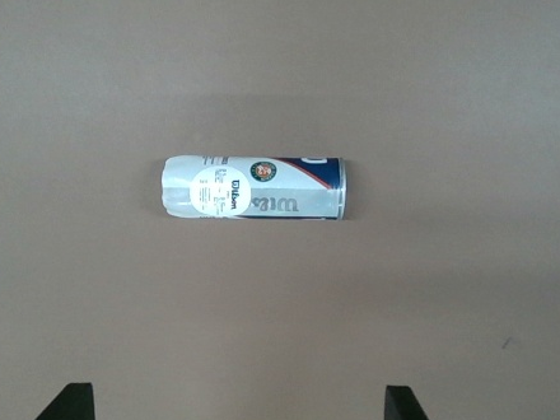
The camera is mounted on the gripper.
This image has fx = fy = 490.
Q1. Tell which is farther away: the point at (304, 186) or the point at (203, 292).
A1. point at (203, 292)

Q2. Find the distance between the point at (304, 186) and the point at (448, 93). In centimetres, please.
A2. 22.4

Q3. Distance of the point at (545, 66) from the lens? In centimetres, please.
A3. 62.1

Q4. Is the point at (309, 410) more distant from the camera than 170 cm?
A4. No

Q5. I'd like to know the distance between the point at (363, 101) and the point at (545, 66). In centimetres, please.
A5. 22.9

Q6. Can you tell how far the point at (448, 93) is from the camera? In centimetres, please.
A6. 62.3

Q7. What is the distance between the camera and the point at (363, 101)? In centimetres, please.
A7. 62.2

